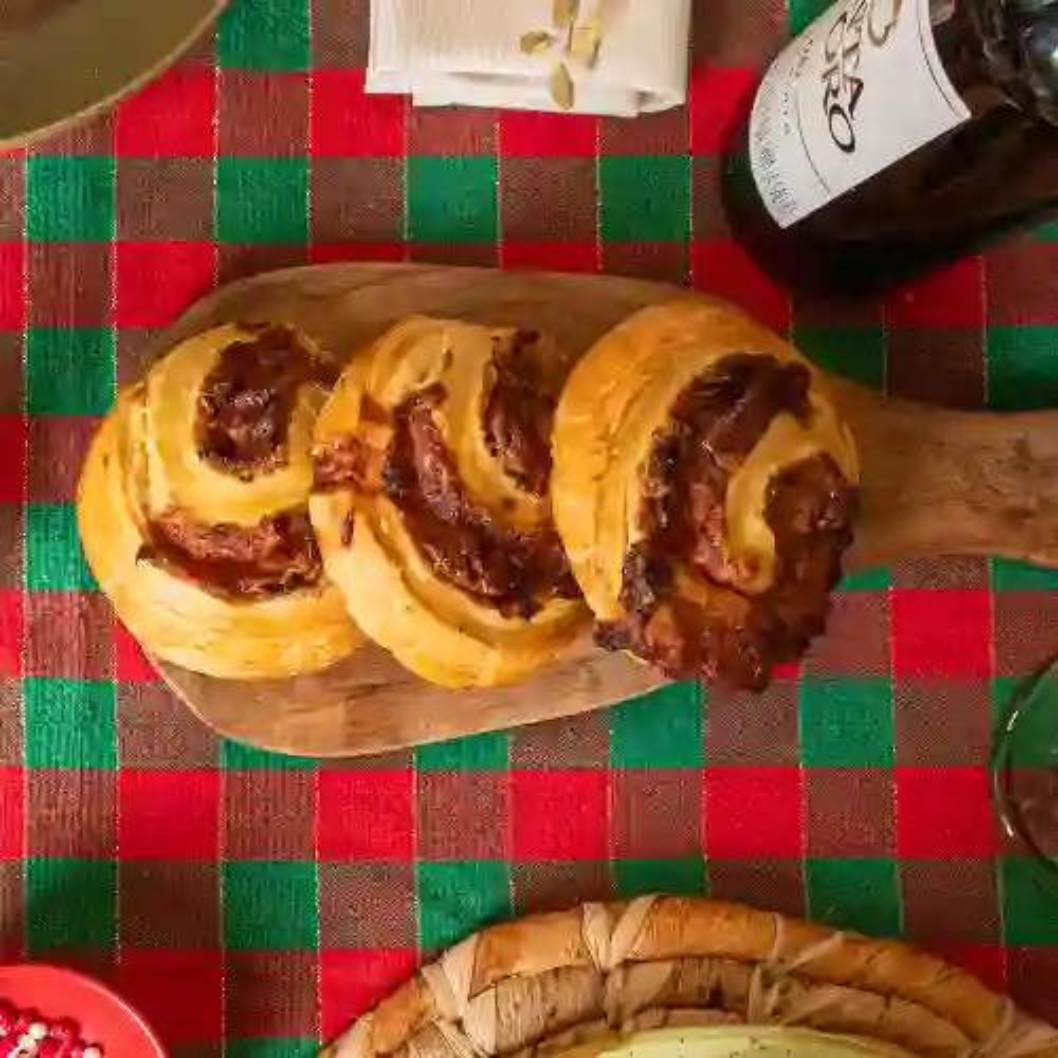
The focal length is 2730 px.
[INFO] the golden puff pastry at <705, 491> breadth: 8.2 cm.
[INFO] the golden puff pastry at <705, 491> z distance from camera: 72.6 cm.
